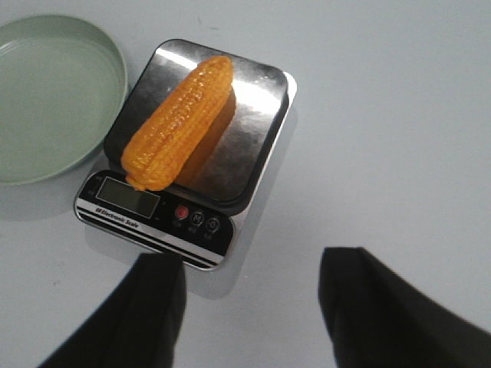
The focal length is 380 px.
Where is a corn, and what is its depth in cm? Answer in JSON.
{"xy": [156, 153], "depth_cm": 28.9}
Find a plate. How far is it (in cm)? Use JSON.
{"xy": [64, 76], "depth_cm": 40.3}
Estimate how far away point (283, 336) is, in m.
0.307
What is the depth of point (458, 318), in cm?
8.0
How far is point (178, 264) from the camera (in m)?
0.113
